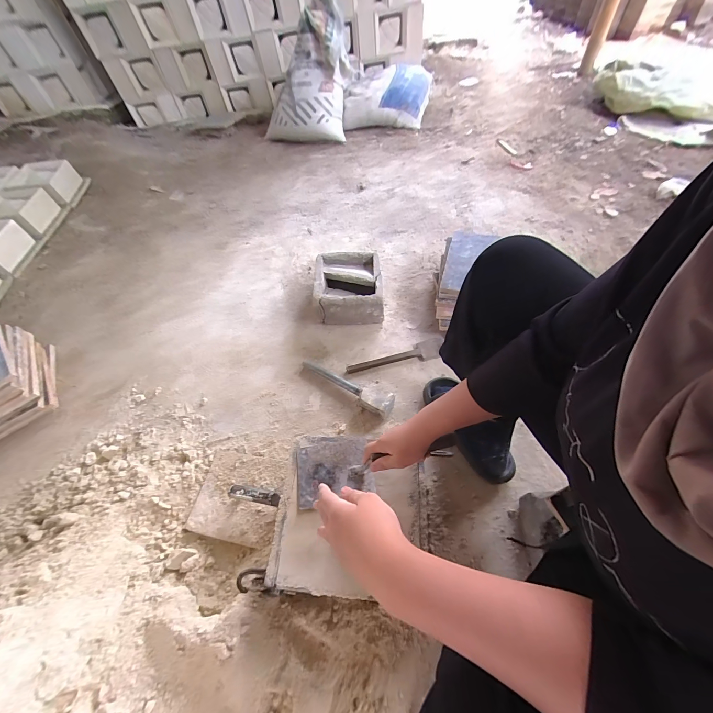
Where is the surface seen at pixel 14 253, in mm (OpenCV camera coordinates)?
(-1221, -370, 1106)

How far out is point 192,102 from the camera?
5.256ft

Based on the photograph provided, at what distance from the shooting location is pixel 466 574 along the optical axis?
0.250 m

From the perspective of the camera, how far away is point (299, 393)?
2.587 ft

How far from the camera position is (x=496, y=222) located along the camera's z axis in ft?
3.758

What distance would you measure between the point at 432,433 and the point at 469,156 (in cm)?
162.7

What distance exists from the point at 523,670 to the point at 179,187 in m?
1.734

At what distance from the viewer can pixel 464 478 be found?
2.153 ft

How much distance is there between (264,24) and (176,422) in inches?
71.28

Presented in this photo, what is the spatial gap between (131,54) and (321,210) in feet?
3.893

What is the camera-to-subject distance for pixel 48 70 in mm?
1471

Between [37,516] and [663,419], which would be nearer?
[663,419]

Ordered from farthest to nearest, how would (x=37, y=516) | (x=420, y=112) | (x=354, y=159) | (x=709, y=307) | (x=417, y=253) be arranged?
(x=420, y=112) → (x=354, y=159) → (x=417, y=253) → (x=37, y=516) → (x=709, y=307)

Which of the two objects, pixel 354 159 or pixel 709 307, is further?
pixel 354 159

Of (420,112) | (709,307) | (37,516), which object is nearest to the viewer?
(709,307)

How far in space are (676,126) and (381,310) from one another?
6.082 ft

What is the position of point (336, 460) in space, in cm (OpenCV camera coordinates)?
(-3.7, 19.0, 56.7)

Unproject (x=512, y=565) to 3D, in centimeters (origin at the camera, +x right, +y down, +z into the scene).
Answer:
(28.2, 37.6, 55.7)

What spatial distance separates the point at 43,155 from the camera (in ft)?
4.854

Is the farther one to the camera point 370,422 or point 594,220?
point 594,220

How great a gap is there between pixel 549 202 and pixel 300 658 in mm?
1539

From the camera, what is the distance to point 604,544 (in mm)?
216

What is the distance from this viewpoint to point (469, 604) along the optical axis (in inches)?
8.97
